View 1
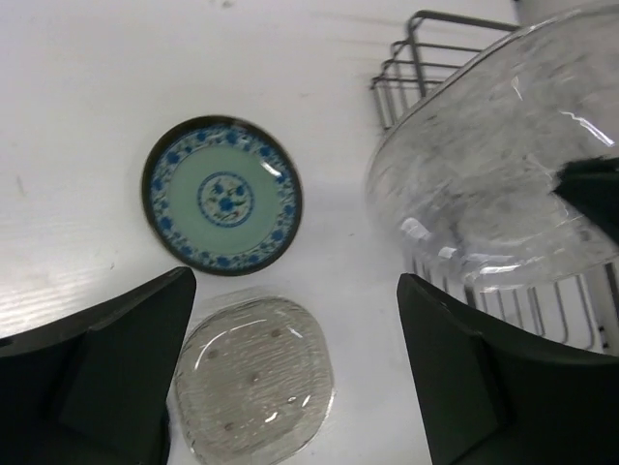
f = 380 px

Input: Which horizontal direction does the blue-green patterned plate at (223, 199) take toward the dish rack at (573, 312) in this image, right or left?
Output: right
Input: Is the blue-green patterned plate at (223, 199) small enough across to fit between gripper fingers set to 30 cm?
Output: yes
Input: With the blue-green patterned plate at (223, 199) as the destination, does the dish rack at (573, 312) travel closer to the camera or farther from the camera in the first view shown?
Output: closer
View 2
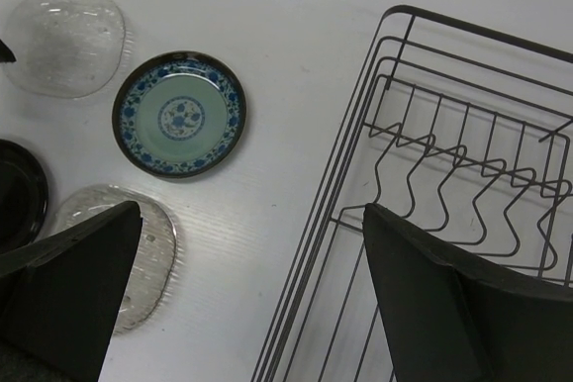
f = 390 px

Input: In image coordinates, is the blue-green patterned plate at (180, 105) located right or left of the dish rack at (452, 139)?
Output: left
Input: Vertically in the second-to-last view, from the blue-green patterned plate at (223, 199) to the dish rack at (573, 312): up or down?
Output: down
